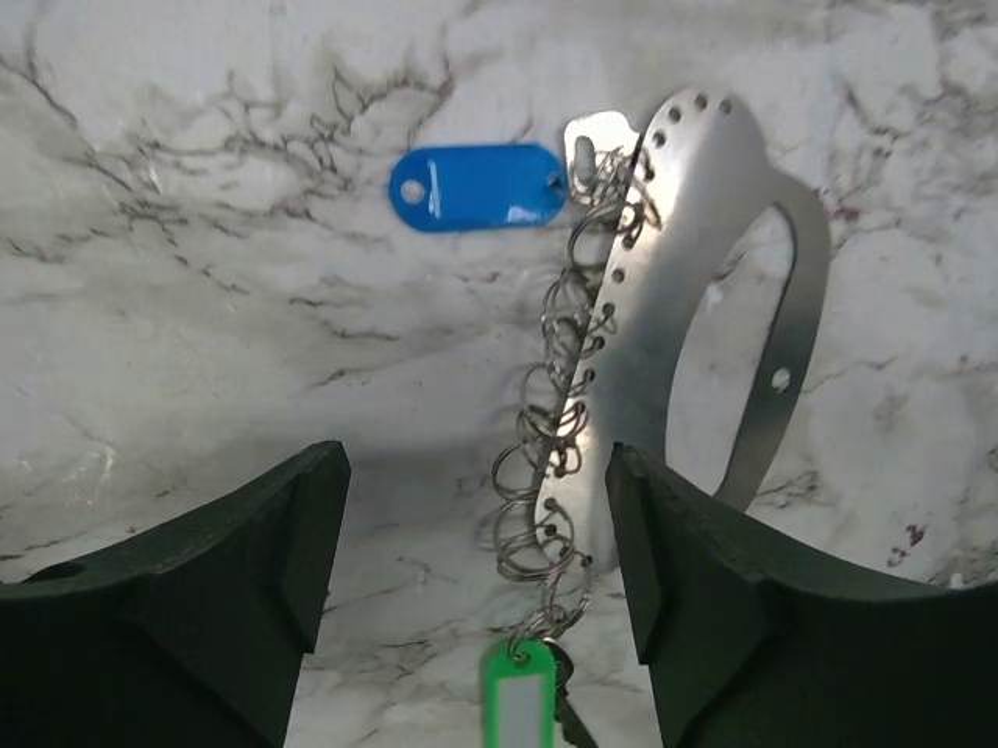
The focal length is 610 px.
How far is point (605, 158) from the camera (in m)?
0.17
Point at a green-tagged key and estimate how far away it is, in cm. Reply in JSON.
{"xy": [518, 684], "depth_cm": 19.4}
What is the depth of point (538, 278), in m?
0.17
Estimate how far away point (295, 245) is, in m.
0.16
